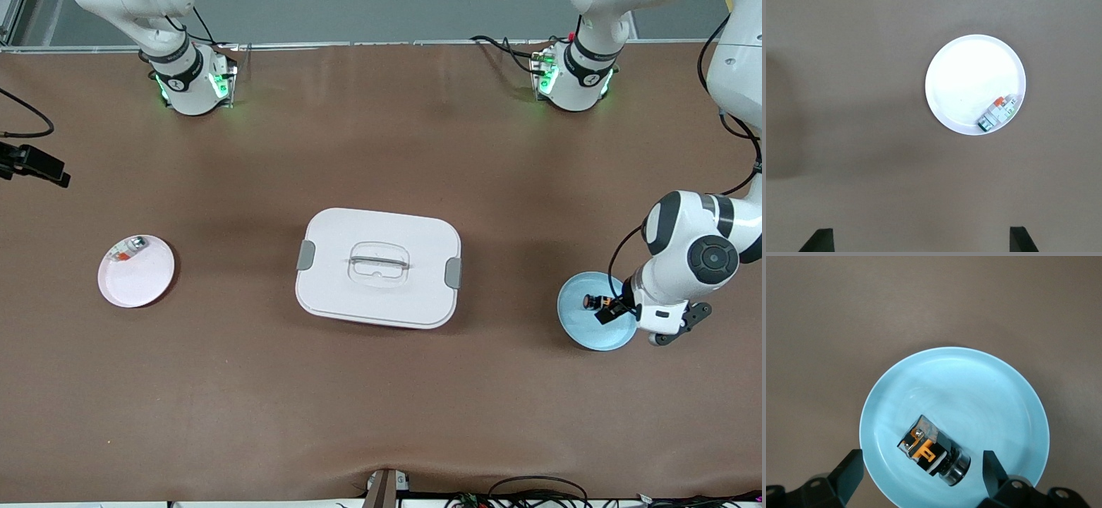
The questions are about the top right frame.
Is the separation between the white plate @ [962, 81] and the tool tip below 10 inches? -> No
